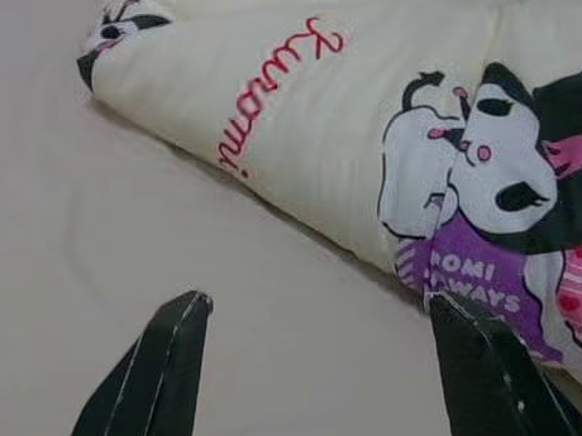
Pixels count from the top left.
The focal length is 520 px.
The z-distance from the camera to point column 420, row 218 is 32.3 cm.
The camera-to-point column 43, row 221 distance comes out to 38.3 cm.
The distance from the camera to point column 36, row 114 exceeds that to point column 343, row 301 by 12.9 cm.
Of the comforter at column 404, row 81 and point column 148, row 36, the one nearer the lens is the comforter at column 404, row 81.
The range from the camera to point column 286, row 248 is 38.1 cm.
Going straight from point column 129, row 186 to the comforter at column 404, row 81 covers 22.9 cm.
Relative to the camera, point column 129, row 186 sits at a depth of 41.9 cm.
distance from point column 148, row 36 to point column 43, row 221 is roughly 18.3 cm
